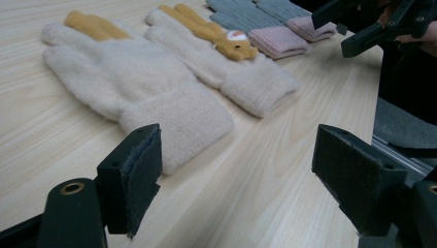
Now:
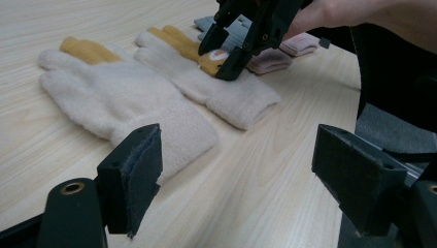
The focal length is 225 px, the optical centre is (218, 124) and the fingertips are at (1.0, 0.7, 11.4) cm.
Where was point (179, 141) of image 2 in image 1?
[193, 125]
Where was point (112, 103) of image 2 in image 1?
[122, 83]
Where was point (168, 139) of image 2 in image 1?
[181, 123]
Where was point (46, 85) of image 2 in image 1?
[50, 61]
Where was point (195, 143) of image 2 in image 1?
[209, 128]
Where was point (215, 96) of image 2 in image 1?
[231, 80]
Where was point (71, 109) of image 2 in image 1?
[77, 87]
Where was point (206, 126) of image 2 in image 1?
[221, 111]
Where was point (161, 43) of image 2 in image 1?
[173, 22]
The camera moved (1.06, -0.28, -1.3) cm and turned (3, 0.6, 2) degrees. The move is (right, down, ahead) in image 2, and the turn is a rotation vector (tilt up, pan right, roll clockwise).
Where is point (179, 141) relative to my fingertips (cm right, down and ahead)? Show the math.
Match in image 1: (193, 125)
Lens distortion: small
Corrected for the turn = (193, 125) rotated by (-3, -0.6, -2) degrees = (191, 138)
Shift in x = 191 - 179 = 12 px
Pixels from centre = 191 - 218 = -27 px
Depth = (focal length * move right - pixels from centre * move ahead) / shift = (225 * 1.06 - (-27) * (-1.3)) / 12 = (238.5 - 35.1) / 12 = 203.4 / 12 = 16.9 cm
Right of the camera = (x - centre x) * depth / focal length = (179 - 218) * 16.9 / 225 = -2.9 cm
Down from the camera = (y - centre y) * depth / focal length = (141 - 124) * 16.9 / 225 = 1.3 cm
Offset = (right, down, depth) - fingertips = (-2.9, 1.3, 16.9) - (1.0, 0.7, 11.4) = (-3.9, 0.6, 5.5) cm
Would the fingertips close on that exact spot? no
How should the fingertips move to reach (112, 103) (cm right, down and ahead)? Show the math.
Match in image 1: (122, 83)
Lens distortion: small
Corrected for the turn = (122, 83) rotated by (-3, -0.6, -2) degrees = (119, 98)
Shift in x = 119 - 112 = 7 px, too small to triangulate
Estimated depth ~ 17.9 cm
Right of the camera = (x - centre x) * depth / focal length = (112 - 218) * 17.9 / 225 = -8.4 cm
Down from the camera = (y - centre y) * depth / focal length = (103 - 124) * 17.9 / 225 = -1.7 cm
Offset = (right, down, depth) - fingertips = (-8.4, -1.7, 17.9) - (1.0, 0.7, 11.4) = (-9.4, -2.4, 6.5) cm
Would the fingertips close on that exact spot? no
